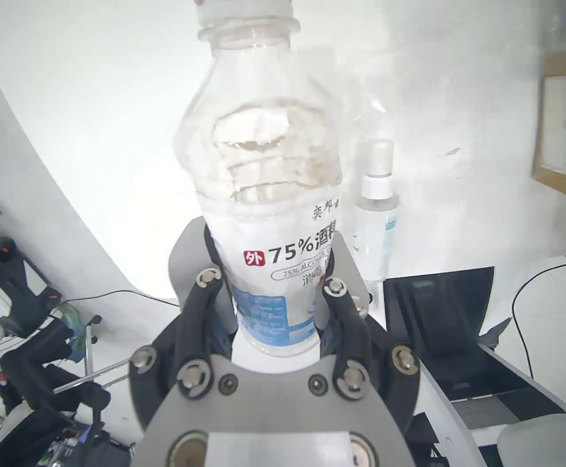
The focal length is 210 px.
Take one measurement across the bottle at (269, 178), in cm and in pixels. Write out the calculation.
Actual size ≈ 5.3 cm
Edge pixels: (192, 178), (341, 178)
Size in the image = 341 - 192 = 149 px
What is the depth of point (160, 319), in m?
1.384
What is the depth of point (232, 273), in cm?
9.2
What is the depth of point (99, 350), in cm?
166.6
